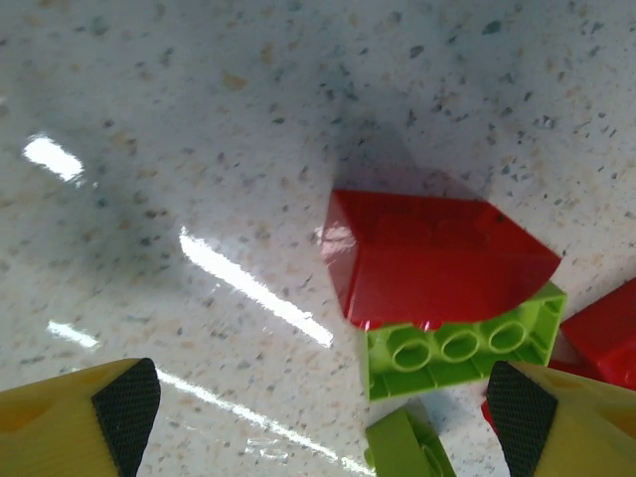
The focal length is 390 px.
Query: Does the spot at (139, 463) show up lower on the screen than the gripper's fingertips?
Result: yes
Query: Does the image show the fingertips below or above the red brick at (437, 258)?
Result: below
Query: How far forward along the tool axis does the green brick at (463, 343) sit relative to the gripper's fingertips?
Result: 3 centimeters
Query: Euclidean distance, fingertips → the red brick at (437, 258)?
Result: 4 centimeters
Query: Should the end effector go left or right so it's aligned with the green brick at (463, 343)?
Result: right
